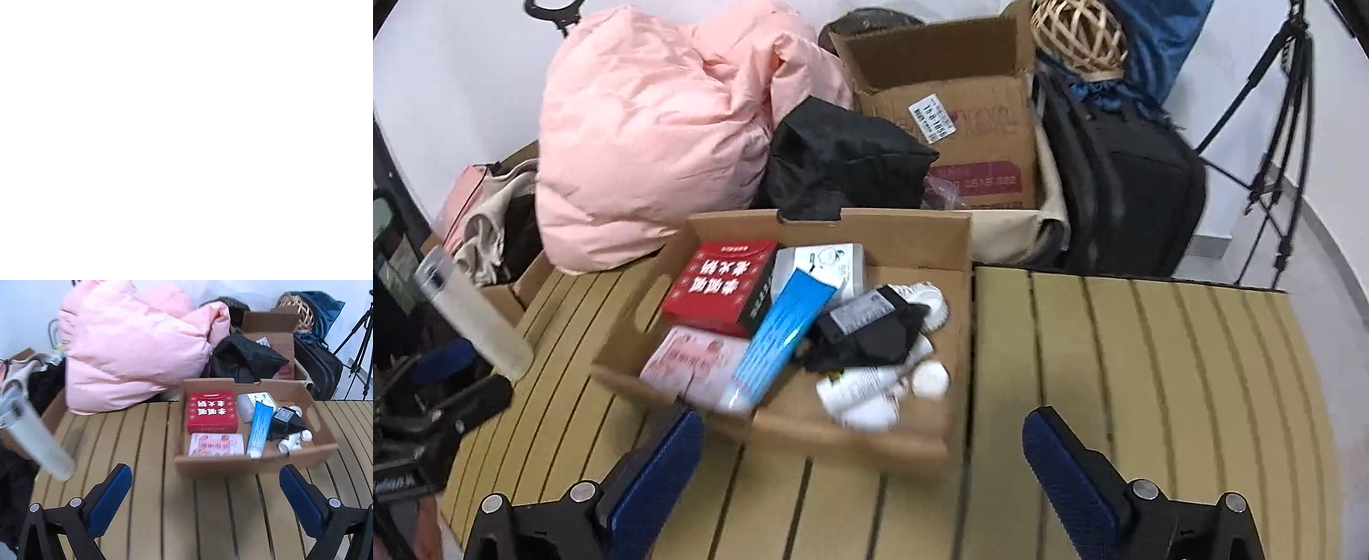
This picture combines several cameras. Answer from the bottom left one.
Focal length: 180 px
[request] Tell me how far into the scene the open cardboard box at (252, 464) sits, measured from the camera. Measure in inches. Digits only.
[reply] 10.4
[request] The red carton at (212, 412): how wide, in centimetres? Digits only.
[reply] 10.2
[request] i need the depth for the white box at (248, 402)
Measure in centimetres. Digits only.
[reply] 36.4
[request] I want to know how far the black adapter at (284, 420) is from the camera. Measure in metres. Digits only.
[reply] 0.332
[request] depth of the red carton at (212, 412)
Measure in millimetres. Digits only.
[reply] 360
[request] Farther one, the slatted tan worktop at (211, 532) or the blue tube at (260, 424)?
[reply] blue tube
